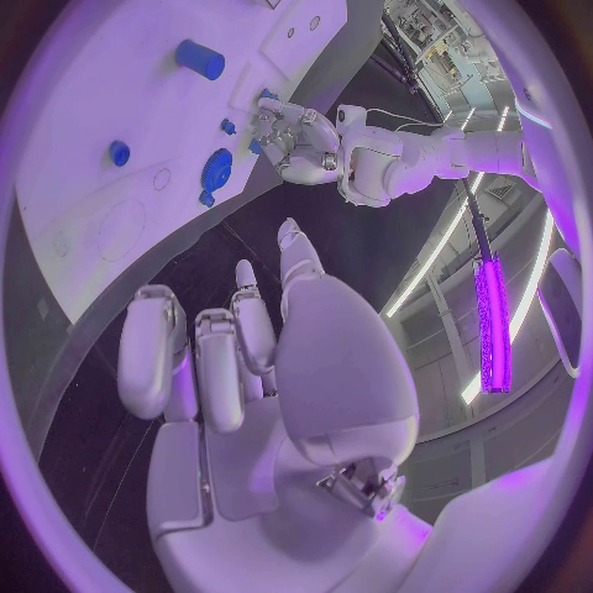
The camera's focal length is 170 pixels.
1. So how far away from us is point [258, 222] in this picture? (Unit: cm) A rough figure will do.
Somewhere near 90cm.
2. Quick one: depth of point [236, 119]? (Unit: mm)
Point [236, 119] sits about 177mm away.
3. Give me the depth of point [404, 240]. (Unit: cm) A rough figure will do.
That's 106cm.
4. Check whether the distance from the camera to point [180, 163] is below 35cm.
Yes
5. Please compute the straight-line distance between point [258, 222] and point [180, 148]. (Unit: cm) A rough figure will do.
approx 80cm
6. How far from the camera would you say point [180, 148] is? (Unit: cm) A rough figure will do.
That's 13cm.
